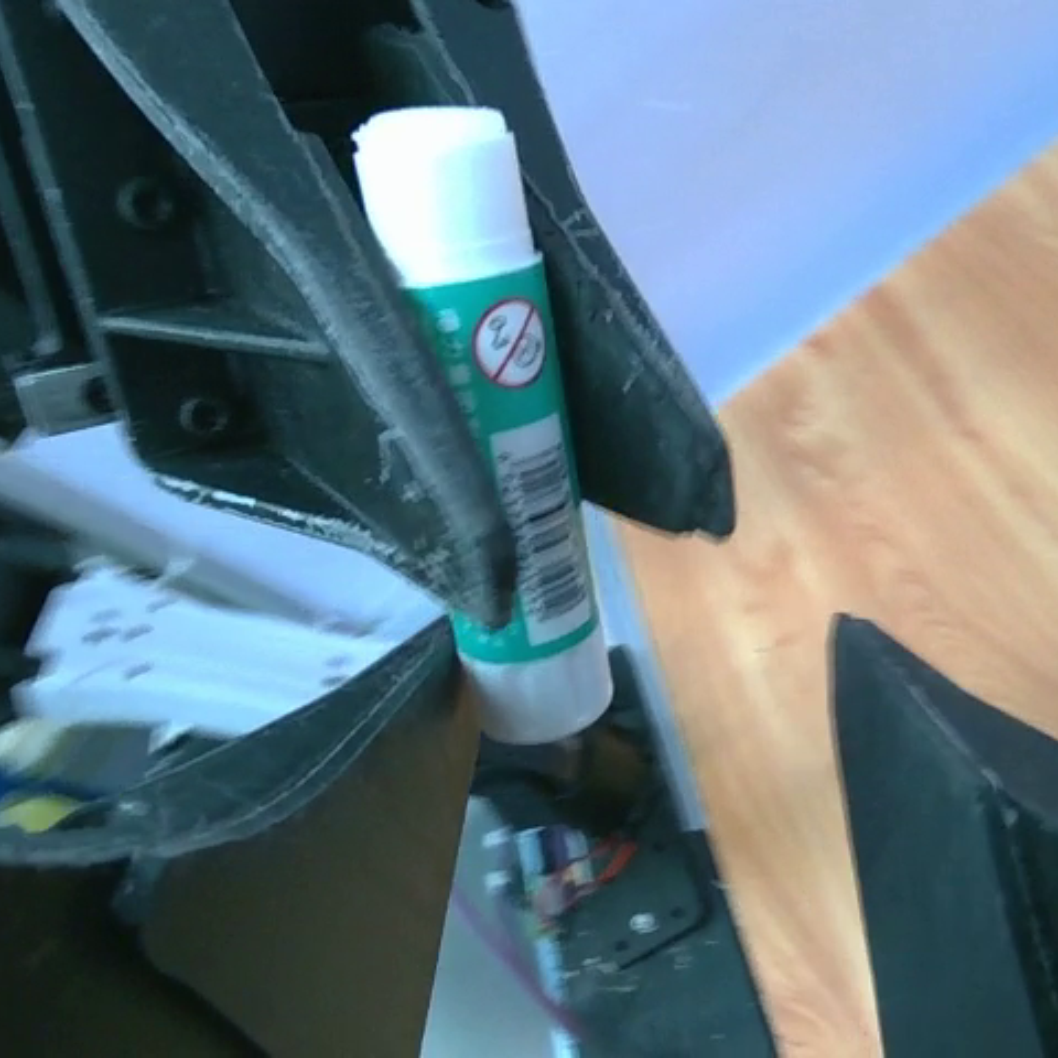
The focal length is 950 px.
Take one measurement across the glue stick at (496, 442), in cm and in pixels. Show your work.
True size ≈ 7.8 cm
Endpoints: (425, 110), (560, 737)
Size in pixels = √((560 - 425)² + (737 - 110)²) = 641 px
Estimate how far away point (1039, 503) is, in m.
0.514
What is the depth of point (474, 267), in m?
0.102
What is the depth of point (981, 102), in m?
0.676
